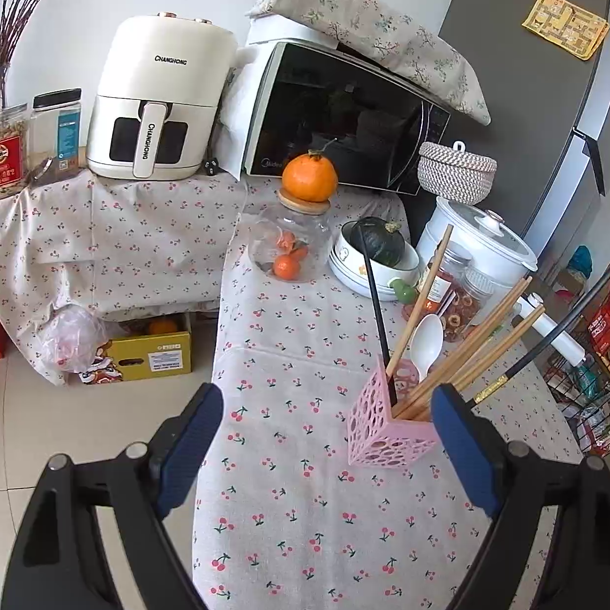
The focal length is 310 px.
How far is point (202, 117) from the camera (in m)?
0.411
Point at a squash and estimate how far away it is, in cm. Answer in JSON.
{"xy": [384, 240], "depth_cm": 48.2}
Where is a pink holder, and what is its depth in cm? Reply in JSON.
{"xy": [378, 441], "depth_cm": 24.8}
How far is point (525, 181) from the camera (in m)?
0.616
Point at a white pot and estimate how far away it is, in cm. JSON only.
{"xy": [502, 255], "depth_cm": 43.5}
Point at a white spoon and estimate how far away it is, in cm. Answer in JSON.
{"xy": [428, 336], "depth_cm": 27.4}
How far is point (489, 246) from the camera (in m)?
0.436
